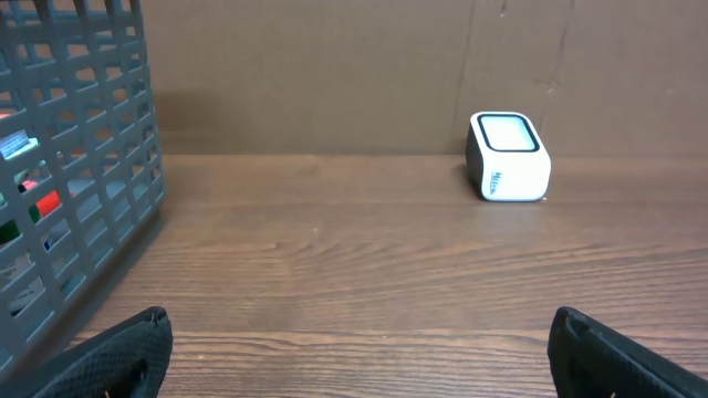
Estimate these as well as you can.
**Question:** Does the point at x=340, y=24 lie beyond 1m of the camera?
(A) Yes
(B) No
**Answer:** B

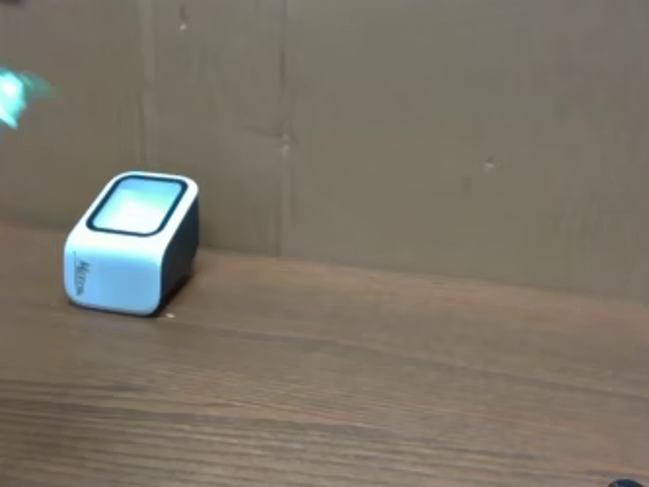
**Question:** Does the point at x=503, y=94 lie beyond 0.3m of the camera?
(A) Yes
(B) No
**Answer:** A

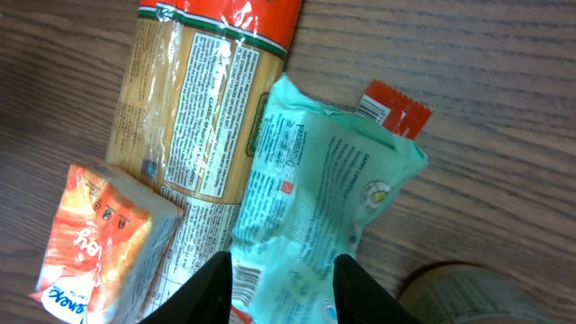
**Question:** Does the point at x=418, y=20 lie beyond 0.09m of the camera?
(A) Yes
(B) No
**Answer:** A

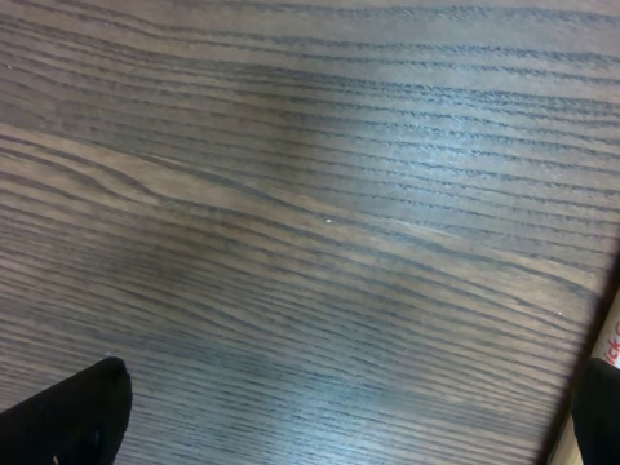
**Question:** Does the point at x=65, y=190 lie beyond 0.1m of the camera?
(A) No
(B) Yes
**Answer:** B

